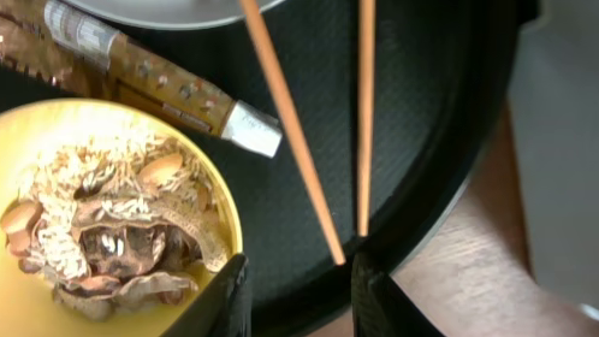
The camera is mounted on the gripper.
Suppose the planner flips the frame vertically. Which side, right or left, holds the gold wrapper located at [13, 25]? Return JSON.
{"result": "left"}

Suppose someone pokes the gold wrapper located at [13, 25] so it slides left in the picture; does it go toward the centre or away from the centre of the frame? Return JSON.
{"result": "away from the centre"}

